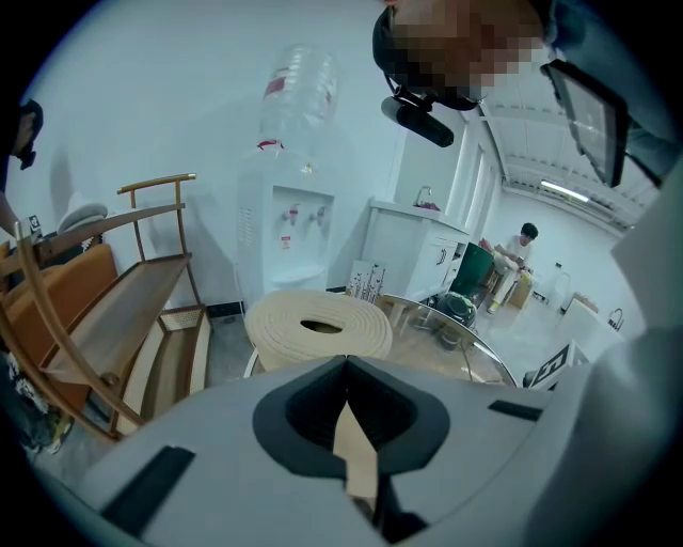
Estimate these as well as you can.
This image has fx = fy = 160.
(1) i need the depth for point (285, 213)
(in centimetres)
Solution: 46.6 centimetres
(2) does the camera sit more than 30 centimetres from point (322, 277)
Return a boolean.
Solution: True
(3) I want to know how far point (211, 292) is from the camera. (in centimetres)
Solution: 78.0 centimetres
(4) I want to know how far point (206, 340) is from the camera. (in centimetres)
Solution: 62.5 centimetres
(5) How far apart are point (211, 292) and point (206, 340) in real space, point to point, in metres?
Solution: 0.284 metres
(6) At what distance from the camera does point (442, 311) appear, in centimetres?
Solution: 103.9 centimetres
